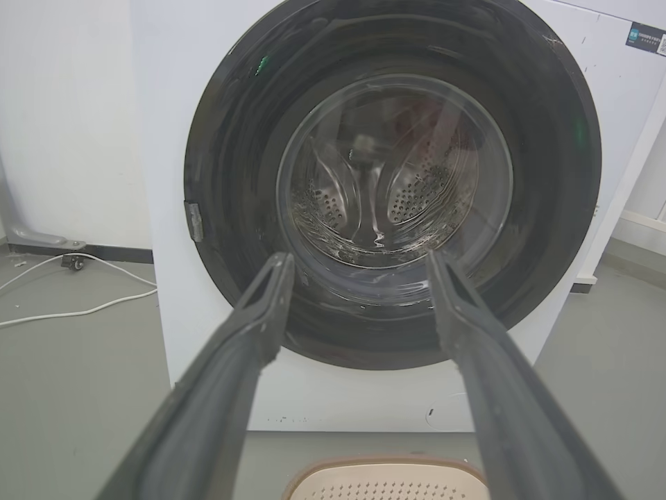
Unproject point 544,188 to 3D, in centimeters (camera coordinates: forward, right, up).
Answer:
(39.5, 26.3, 7.6)

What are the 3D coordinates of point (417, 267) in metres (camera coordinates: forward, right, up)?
(0.528, 0.134, -0.028)

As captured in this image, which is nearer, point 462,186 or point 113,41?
point 462,186

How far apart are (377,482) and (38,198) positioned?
1.195 m

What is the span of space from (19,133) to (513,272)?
127.7 cm

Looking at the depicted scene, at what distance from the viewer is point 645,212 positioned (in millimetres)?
1476

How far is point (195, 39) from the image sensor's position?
35.2 cm

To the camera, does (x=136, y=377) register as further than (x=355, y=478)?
Yes

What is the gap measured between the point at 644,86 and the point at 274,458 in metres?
0.791

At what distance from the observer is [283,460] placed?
619 mm

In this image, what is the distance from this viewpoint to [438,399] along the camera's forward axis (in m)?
0.608

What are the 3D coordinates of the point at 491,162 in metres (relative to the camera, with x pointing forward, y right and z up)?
(0.426, 0.208, 0.115)

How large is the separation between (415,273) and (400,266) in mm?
25

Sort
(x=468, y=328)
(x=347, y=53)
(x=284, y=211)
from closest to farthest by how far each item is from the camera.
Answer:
(x=468, y=328)
(x=347, y=53)
(x=284, y=211)

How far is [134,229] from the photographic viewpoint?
43.58 inches

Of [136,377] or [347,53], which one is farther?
[136,377]

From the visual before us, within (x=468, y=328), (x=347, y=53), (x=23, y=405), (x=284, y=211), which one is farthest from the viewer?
(x=23, y=405)

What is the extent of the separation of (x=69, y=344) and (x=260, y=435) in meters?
0.523

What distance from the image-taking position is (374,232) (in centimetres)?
51.3

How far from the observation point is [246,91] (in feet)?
1.153

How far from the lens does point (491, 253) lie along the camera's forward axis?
45.9cm

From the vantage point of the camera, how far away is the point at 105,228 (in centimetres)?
110.5

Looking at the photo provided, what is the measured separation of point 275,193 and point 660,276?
6.197 feet
